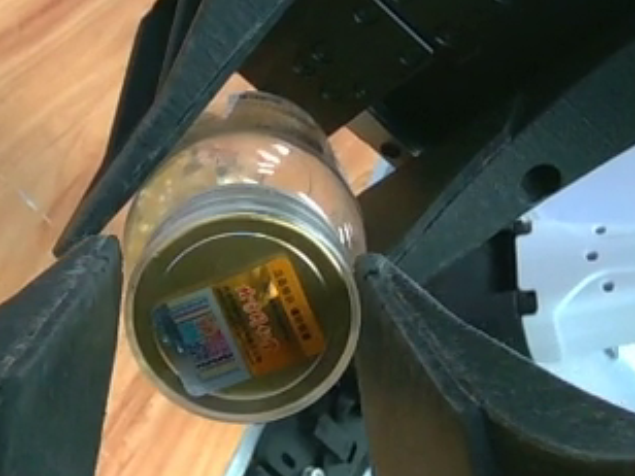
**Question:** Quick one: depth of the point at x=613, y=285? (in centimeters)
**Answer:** roughly 41.4 centimeters

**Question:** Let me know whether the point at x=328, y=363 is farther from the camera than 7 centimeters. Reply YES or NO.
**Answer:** YES

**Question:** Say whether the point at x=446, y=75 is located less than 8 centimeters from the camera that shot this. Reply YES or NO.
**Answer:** NO

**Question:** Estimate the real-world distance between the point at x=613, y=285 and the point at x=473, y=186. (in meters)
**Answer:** roughly 0.264 meters

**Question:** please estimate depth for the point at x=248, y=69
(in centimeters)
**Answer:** roughly 21.4 centimeters

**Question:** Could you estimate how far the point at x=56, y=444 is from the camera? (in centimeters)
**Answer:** roughly 10.1 centimeters

